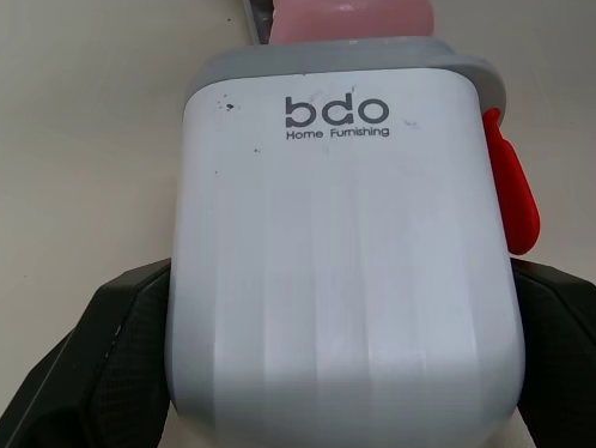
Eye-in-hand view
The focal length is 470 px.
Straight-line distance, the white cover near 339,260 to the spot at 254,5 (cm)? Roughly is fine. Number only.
12
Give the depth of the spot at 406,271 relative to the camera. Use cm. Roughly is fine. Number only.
7
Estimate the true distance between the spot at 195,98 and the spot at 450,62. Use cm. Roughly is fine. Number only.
5
